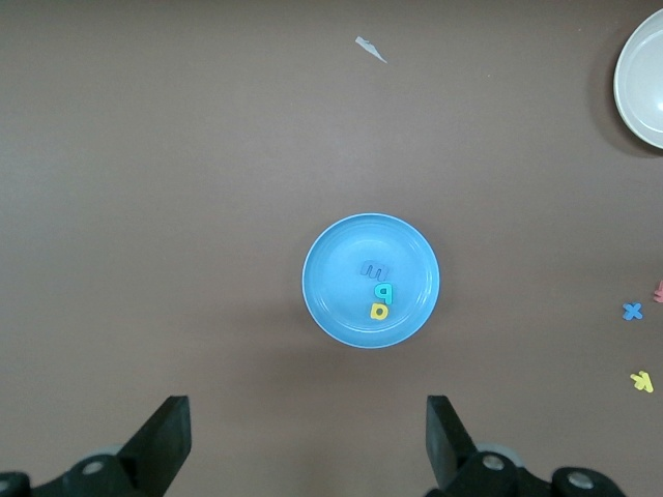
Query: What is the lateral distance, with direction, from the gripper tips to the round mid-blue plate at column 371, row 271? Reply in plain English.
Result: I'd say 6.4 centimetres to the right.
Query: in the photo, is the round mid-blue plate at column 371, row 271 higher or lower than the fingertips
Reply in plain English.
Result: The round mid-blue plate at column 371, row 271 is higher in the photo.
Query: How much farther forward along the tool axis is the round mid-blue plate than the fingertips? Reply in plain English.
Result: About 43.0 centimetres.
